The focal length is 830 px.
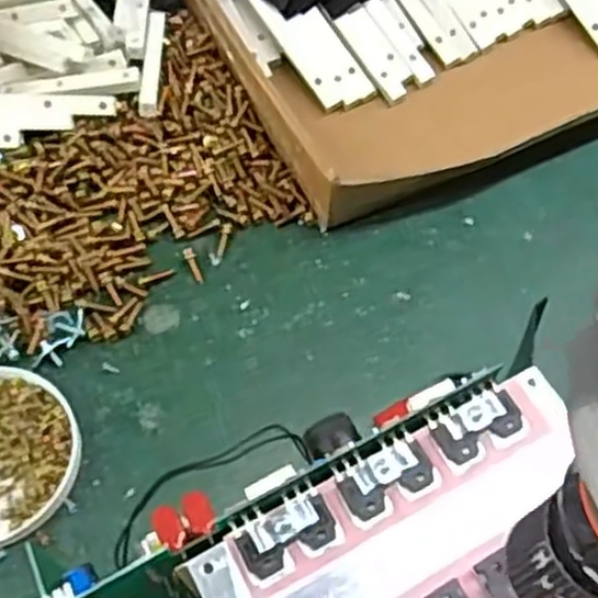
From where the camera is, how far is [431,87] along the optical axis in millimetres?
585

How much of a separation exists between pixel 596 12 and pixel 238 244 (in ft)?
1.043

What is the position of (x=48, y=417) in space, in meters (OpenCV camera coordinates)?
(-0.137, 0.066, 0.469)

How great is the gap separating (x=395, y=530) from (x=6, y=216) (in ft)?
1.078

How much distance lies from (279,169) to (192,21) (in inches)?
5.89

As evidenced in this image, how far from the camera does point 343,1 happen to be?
585 millimetres

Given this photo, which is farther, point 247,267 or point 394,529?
point 247,267

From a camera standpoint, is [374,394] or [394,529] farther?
[374,394]

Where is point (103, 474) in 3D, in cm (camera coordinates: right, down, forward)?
(-10.6, 9.7, 46.4)

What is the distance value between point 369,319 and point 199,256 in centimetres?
11.6

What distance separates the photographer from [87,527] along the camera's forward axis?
1.472 feet

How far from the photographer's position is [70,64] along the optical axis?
562mm

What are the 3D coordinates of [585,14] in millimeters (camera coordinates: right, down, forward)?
(212, -210, 596)

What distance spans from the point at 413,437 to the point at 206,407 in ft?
0.553

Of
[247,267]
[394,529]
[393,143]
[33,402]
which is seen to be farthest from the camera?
[393,143]

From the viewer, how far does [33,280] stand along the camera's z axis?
1.674 feet

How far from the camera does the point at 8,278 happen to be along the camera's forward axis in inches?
20.03

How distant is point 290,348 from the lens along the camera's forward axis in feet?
1.629

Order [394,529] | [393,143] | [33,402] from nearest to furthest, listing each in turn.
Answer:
[394,529] < [33,402] < [393,143]

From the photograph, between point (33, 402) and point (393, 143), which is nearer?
point (33, 402)

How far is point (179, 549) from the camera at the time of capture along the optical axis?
332mm

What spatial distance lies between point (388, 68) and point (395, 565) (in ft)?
1.216

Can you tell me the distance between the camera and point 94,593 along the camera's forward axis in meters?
0.321
